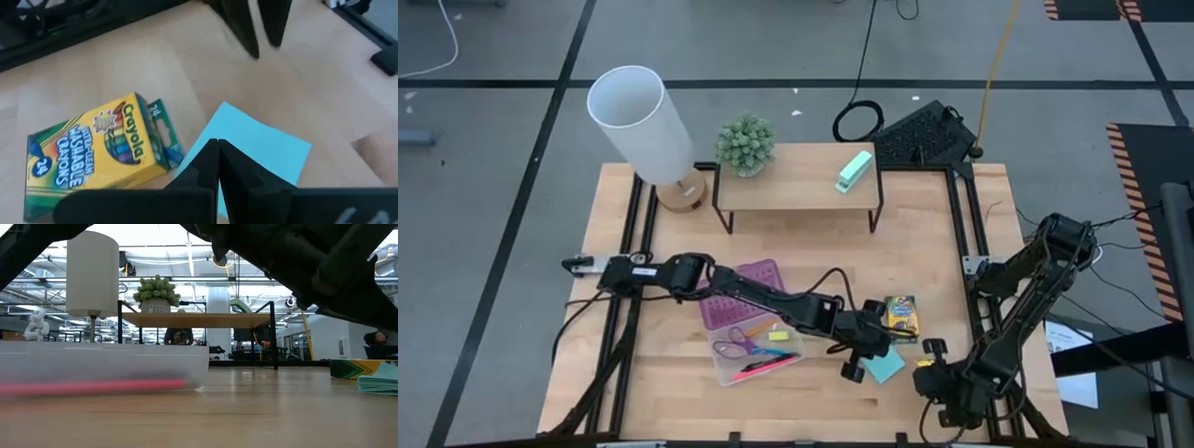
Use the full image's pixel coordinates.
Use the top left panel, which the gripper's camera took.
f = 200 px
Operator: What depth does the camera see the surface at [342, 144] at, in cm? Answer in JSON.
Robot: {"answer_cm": 15.4}
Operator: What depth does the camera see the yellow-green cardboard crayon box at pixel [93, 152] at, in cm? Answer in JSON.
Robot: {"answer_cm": 15.0}
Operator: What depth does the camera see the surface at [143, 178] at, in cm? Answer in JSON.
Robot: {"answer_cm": 14.9}
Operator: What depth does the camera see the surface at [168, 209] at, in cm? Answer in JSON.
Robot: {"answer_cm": 3.6}
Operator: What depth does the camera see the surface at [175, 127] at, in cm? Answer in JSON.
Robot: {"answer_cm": 18.2}
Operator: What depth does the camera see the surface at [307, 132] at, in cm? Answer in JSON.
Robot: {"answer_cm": 16.2}
